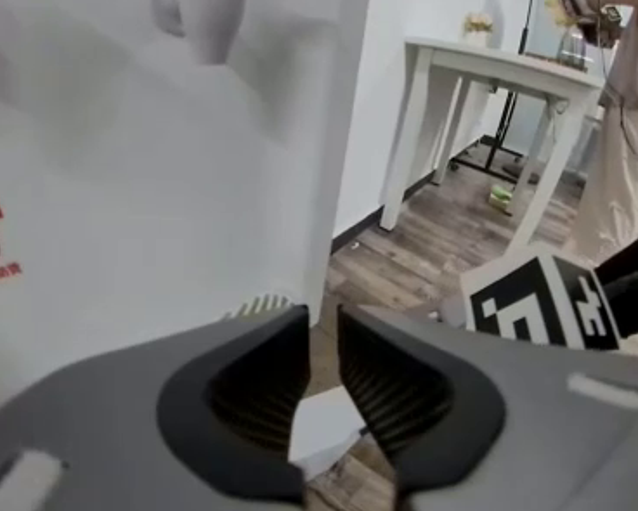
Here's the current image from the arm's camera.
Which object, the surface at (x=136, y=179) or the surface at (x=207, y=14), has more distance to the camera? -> the surface at (x=136, y=179)
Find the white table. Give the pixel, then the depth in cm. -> (x=498, y=73), 53.2 centimeters
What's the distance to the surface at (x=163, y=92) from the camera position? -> 8.9 centimeters
